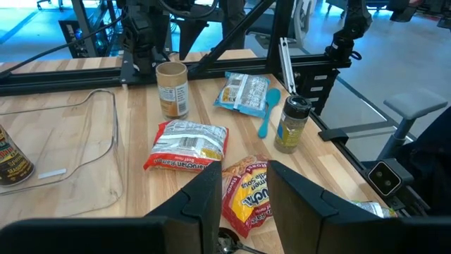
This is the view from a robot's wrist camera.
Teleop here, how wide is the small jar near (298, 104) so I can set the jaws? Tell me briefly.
4.1 cm, roughly.
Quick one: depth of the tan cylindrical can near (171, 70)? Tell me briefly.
Close to 45.3 cm.
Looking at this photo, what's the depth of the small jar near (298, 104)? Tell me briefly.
37.9 cm, roughly.
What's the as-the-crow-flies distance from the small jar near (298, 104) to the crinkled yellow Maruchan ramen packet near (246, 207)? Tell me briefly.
18.8 cm or so.
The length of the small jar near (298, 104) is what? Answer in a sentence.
I make the small jar near (298, 104) about 11.0 cm.
